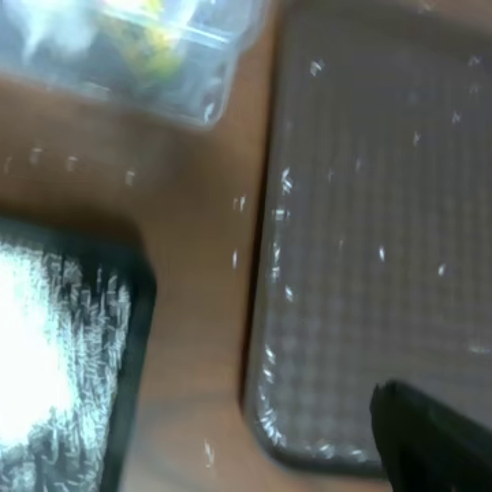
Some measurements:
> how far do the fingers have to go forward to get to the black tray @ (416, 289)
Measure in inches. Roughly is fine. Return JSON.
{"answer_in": 9}
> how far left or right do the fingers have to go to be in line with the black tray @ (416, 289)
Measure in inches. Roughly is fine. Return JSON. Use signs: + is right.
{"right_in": 8}
